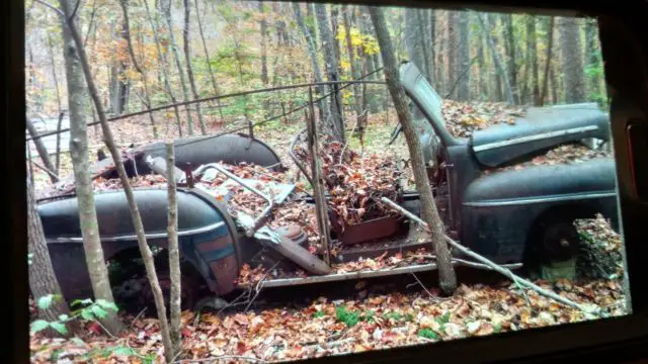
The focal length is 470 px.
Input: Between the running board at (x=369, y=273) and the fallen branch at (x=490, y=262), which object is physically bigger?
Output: running board
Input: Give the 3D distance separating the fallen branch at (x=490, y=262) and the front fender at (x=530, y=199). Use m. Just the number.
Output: 0.51
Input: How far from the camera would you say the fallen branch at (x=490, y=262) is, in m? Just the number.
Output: 3.21
